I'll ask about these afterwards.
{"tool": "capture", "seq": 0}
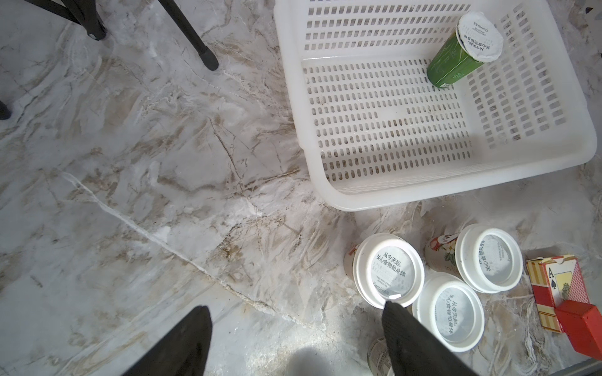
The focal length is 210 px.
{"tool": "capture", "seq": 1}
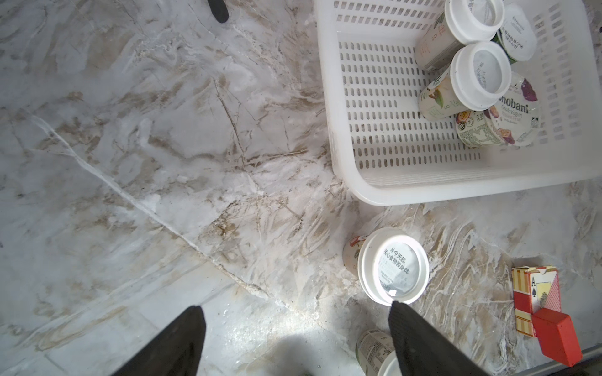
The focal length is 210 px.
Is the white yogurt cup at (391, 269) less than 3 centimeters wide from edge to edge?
no
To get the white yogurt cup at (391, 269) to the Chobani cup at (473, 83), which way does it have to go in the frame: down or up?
up
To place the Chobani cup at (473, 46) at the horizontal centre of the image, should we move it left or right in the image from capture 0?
left
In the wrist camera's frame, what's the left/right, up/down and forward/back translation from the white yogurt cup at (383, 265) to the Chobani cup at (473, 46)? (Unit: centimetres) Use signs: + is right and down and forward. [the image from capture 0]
13.9, -24.7, 5.6
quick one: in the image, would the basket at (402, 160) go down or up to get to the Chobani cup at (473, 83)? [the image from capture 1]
up
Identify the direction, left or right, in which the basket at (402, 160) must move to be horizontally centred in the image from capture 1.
left
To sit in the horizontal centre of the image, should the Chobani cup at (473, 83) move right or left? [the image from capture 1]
left
